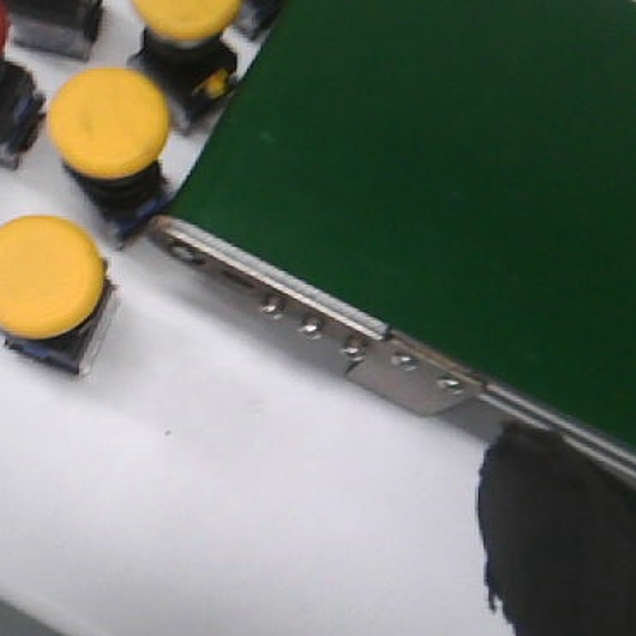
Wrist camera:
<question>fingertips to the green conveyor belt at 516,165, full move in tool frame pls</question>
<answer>Right: 94 mm, up: 14 mm and forward: 174 mm</answer>
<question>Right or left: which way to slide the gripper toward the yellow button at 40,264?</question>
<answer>Left</answer>
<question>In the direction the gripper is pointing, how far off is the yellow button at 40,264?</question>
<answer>140 mm</answer>
